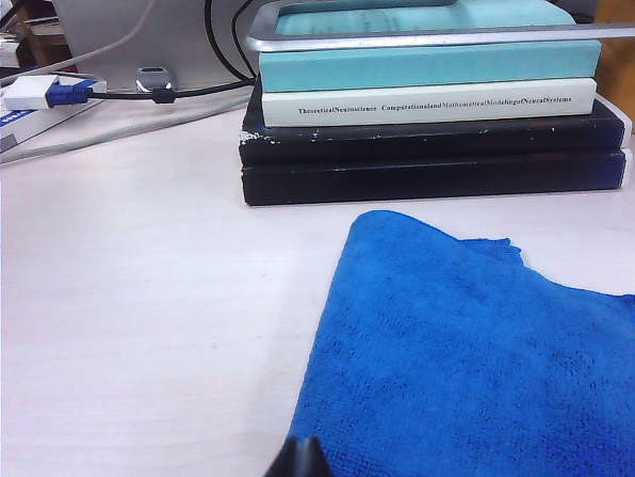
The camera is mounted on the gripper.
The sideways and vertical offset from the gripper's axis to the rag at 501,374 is 7.7cm right and 7.9cm down.
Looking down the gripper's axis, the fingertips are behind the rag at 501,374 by 9.9cm.
